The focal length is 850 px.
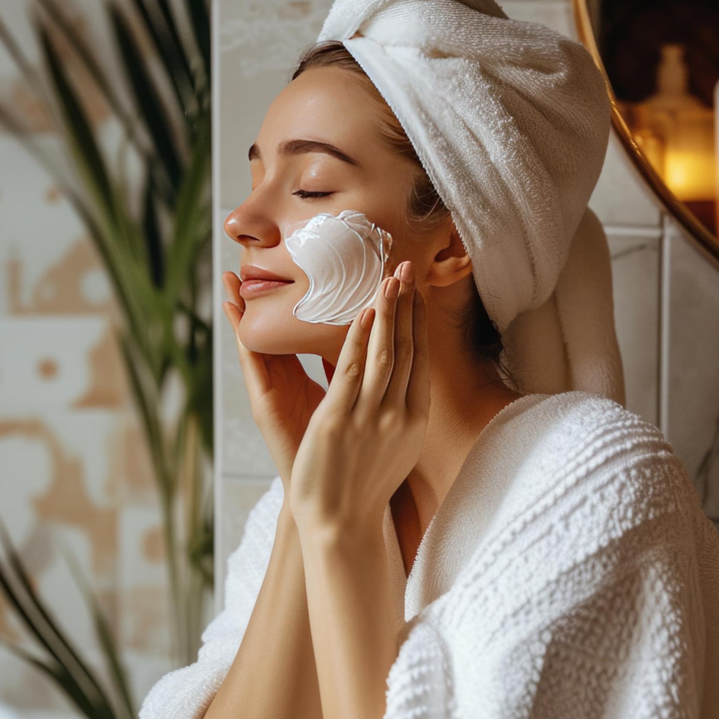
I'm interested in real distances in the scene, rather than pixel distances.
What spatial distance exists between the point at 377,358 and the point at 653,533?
0.78ft

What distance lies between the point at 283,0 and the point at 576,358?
1.78 feet

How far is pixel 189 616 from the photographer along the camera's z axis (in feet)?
4.31

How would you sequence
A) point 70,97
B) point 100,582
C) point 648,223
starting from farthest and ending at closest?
point 100,582 → point 70,97 → point 648,223

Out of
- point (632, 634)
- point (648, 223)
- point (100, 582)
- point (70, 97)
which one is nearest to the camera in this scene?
point (632, 634)

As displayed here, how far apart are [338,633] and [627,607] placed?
208 millimetres

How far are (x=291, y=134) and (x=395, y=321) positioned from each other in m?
0.18

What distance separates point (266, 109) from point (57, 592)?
3.02 feet

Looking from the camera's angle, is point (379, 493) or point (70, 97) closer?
point (379, 493)

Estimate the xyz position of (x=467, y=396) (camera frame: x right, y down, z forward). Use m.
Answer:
(0.10, 0.03, 0.80)

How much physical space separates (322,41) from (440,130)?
0.17 metres

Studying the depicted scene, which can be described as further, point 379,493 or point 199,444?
point 199,444

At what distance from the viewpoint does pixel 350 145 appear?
0.69 metres

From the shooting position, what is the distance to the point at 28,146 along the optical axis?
4.45 feet

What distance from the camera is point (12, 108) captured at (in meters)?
1.36

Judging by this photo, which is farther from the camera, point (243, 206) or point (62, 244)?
point (62, 244)

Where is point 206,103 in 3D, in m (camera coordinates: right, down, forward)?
(-0.22, -0.36, 1.20)

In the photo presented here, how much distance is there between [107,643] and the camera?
142 cm

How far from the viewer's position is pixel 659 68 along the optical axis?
940mm

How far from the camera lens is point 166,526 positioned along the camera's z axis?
1315mm

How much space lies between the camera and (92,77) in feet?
4.28

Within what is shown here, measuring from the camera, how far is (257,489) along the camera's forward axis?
1068 mm

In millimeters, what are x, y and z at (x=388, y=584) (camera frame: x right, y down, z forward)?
(22, 171, 656)
